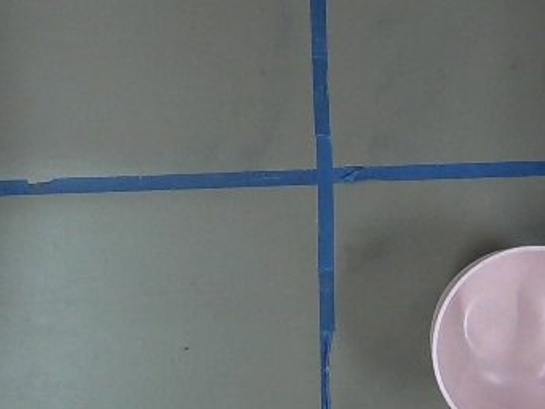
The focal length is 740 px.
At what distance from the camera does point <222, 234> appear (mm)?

475 mm

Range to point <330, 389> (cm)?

48.7 cm

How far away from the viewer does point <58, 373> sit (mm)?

479 mm

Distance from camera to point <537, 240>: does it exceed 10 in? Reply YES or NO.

YES

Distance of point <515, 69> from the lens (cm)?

47.3 cm

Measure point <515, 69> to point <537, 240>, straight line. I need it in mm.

112 mm

